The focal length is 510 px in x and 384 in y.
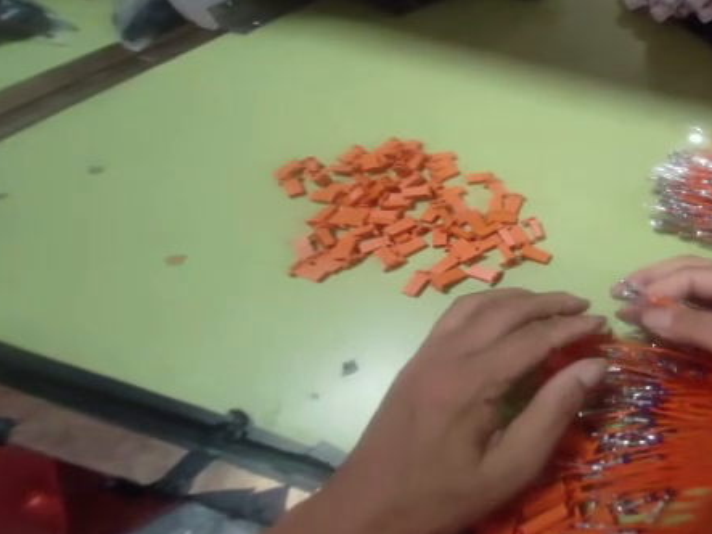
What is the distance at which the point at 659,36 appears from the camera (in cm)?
46.5

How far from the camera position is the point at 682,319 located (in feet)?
0.76

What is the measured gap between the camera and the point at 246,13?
23.84 inches

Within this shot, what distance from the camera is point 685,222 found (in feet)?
1.08

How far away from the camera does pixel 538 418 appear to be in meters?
0.25

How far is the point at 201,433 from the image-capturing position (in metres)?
0.38

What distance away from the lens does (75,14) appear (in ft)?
2.12
